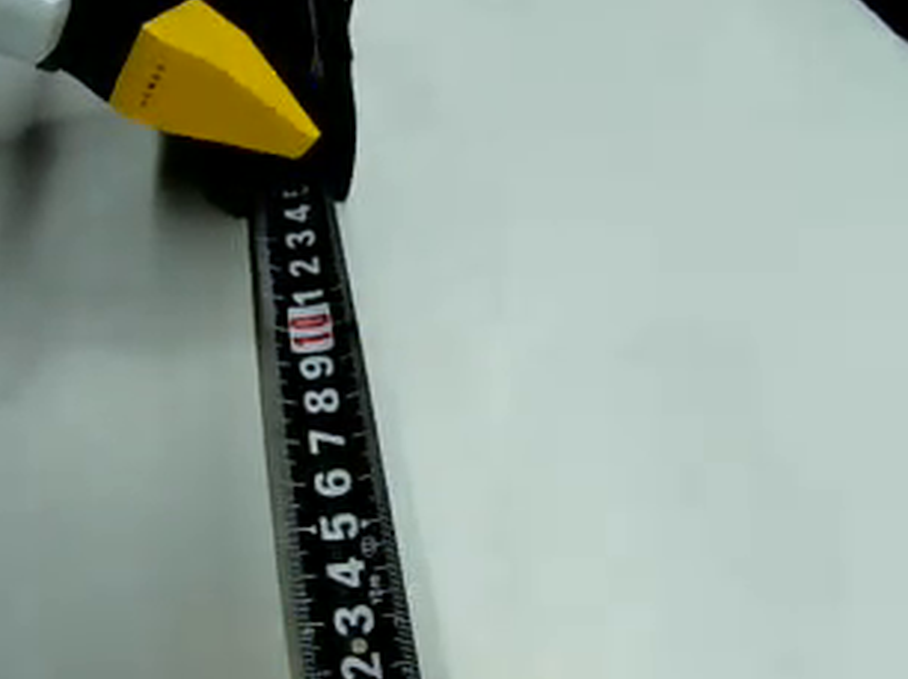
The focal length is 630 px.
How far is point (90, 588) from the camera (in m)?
0.141
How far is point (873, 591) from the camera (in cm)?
12.8
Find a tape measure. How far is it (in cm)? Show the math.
Pixel: (342, 567)
Edges: (275, 486), (380, 468)
Size in pixels = √((380 - 275)² + (486 - 468)²) = 107 px
Physical size ≈ 2.2 cm
Distance = focal length · physical size / size in pixels = 630 · 2.2 / 107 = 13.0 cm
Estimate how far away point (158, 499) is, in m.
0.149
